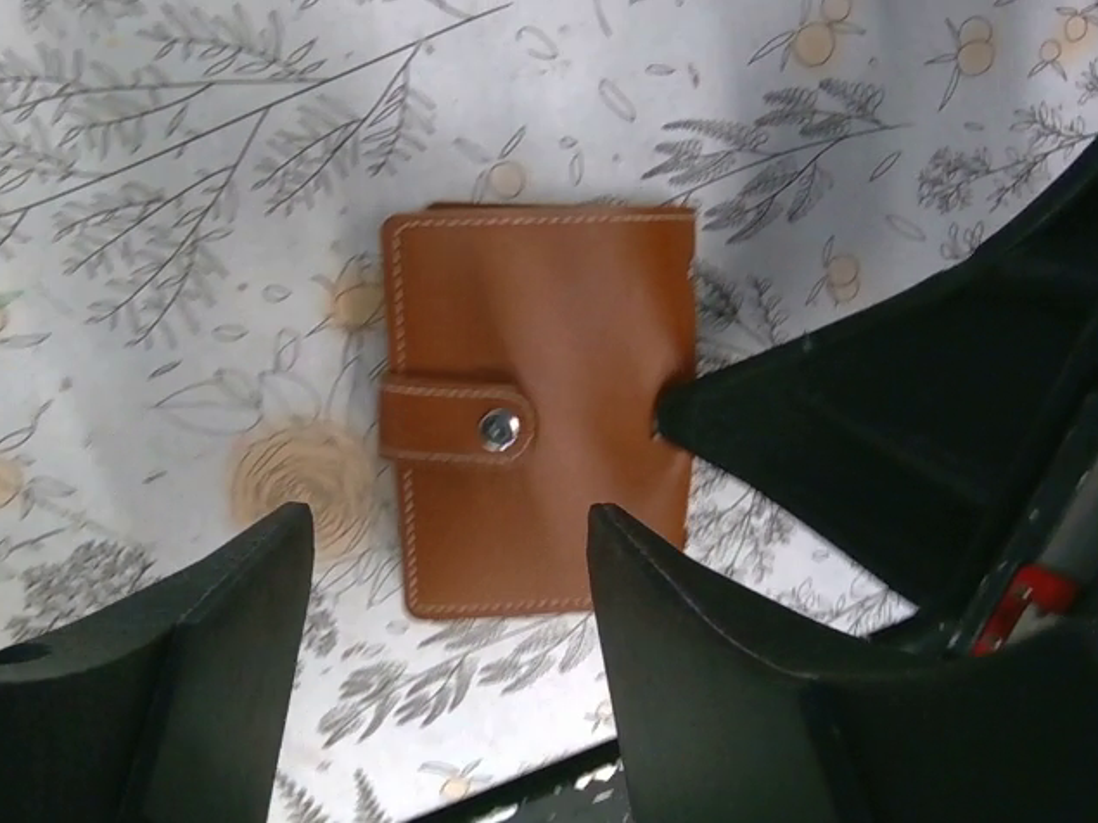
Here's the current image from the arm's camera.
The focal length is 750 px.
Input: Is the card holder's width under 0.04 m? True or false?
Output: false
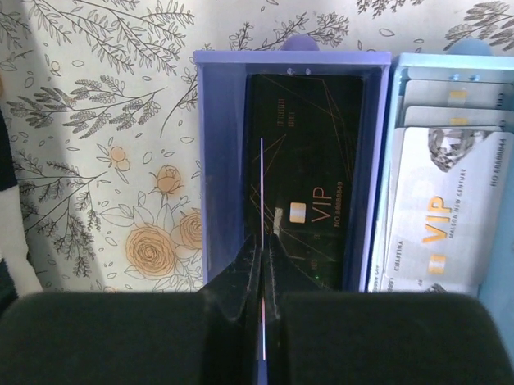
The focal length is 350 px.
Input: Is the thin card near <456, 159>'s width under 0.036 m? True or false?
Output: false
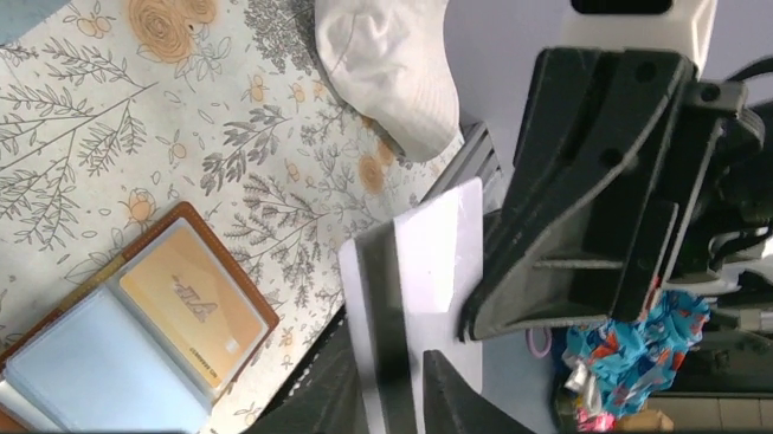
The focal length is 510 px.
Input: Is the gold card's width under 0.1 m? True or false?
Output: true
